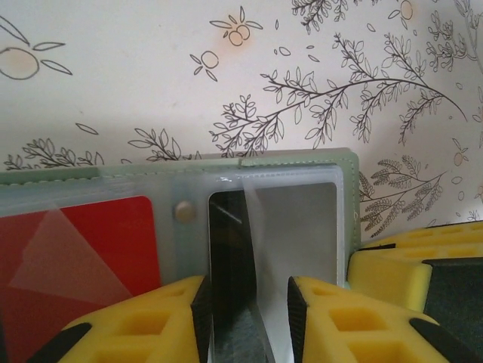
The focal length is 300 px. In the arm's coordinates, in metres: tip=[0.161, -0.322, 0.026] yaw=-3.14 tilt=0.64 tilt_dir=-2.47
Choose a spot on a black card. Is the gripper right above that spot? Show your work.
Black card: pixel (226, 249)
Going straight down, the gripper lands at: (238, 281)
Offset right in the picture ≈ -0.004 m
Offset up in the picture ≈ 0.011 m
Picture right, in the arm's axes = (cos(yaw), sin(yaw)) = (cos(-3.14), sin(-3.14)) = (-1.000, -0.002)
Picture up, in the arm's axes = (-sin(yaw), cos(yaw)) = (0.002, -1.000)
Move = offset right · picture right + offset up · picture up = -0.004 · (-1.000, -0.002) + 0.011 · (0.002, -1.000) = (0.004, -0.011) m
Goal = tip + move = (0.161, -0.322) + (0.004, -0.011) = (0.165, -0.333) m
Distance to move = √(0.004² + (-0.011)²) = 0.012 m
Lined up (within 0.02 m)? 0.012 < 0.02, so yes
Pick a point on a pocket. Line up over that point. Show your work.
Pocket: pixel (298, 227)
Going straight down, the gripper lands at: (238, 281)
Offset right in the picture ≈ 0.028 m
Offset up in the picture ≈ 0.015 m
Picture right, in the arm's axes = (cos(yaw), sin(yaw)) = (cos(-3.14), sin(-3.14)) = (-1.000, -0.002)
Picture up, in the arm's axes = (-sin(yaw), cos(yaw)) = (0.002, -1.000)
Move = offset right · picture right + offset up · picture up = 0.028 · (-1.000, -0.002) + 0.015 · (0.002, -1.000) = (-0.028, -0.015) m
Goal = tip + move = (0.161, -0.322) + (-0.028, -0.015) = (0.133, -0.337) m
Distance to move = √((-0.028)² + (-0.015)²) = 0.032 m
Lined up before the move (within 0.02 m)? 0.032 ≥ 0.02, so no
